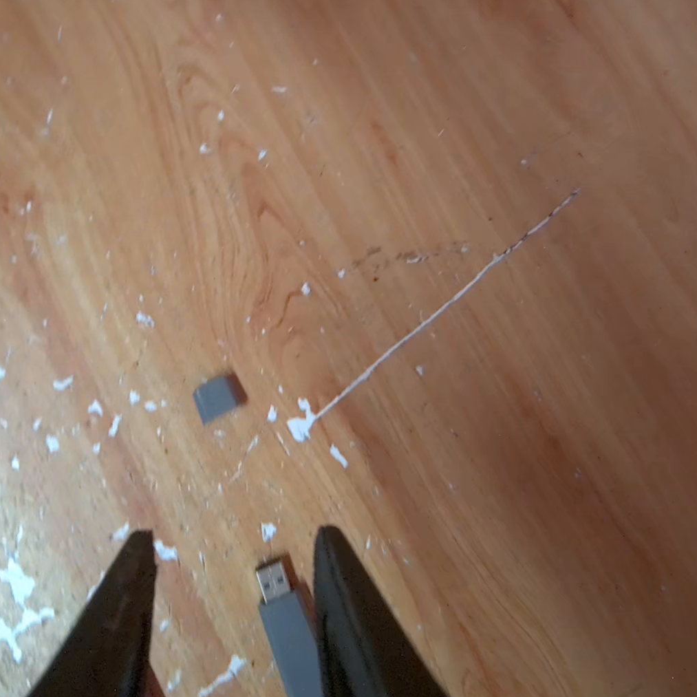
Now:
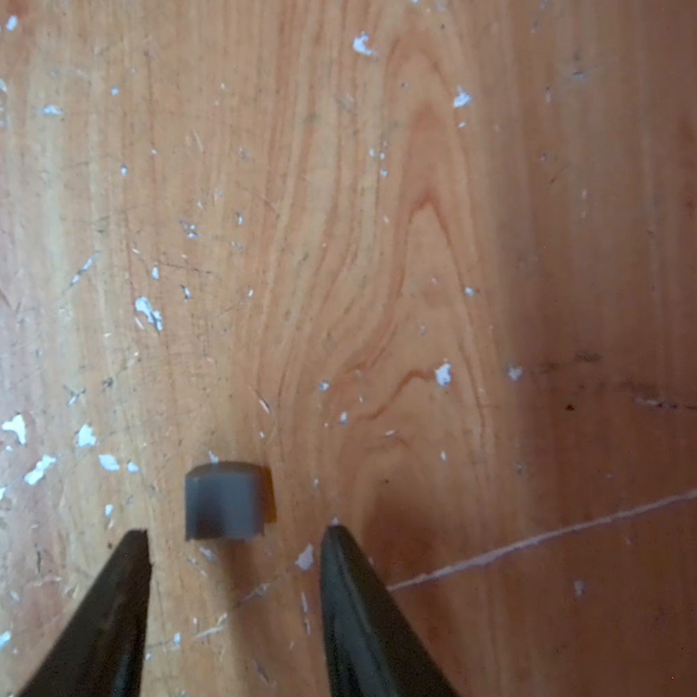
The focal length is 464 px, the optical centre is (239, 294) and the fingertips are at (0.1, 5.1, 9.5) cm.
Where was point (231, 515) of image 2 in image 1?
[224, 407]
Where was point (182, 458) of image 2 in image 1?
[188, 387]
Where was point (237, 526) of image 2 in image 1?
[229, 412]
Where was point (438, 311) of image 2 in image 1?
[290, 258]
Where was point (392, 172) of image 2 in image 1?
[241, 201]
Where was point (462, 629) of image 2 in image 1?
[368, 417]
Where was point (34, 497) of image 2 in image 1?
[116, 442]
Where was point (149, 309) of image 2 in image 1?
[144, 317]
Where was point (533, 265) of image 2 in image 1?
[328, 217]
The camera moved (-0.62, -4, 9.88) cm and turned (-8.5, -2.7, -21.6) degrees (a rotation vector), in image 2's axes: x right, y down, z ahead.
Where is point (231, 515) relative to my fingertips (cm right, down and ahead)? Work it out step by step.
Same point in image 1: (224, 407)
Lens distortion: small
With the camera's turn undone = (224, 407) rotated by (8.5, 2.7, 21.6) degrees = (219, 329)
Disparity in y = 329 − 515 = -186 px
Pixels from centre = 329 − 294 = 35 px
Depth = (focal length × move down − pixels from centre × move ahead) / disparity = (464 × (-4) − 35 × 9.88) / (-186) = (-1856 − 345.8) / (-186) = -2201.8 / (-186) = 11.8 cm
Right of the camera ≈ -0.2 cm
Down from the camera ≈ 5.3 cm
Offset = (right, down, depth) − fingertips = (-0.2, 5.3, 11.8) − (0.1, 5.1, 9.5) = (-0.3, 0.2, 2.3) cm
If I closed now, would that point be between the fingertips? no
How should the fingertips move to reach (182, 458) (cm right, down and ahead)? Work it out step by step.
Same point in image 1: (188, 387)
Lens distortion: small
With the camera's turn undone = (188, 387) rotated by (8.5, 2.7, 21.6) degrees = (193, 298)
Disparity in y = 298 − 458 = -160 px
Pixels from centre = 298 − 294 = 4 px
Depth = (focal length × move down − pixels from centre × move ahead) / disparity = (464 × (-4) − 4 × 9.88) / (-160) = (-1856 − 39.52) / (-160) = -1895.52 / (-160) = 11.8 cm
Right of the camera ≈ -1.4 cm
Down from the camera ≈ 3.9 cm
Offset = (right, down, depth) − fingertips = (-1.4, 3.9, 11.8) − (0.1, 5.1, 9.5) = (-1.5, -1.2, 2.3) cm
If I closed now, would that point be between the fingertips? no
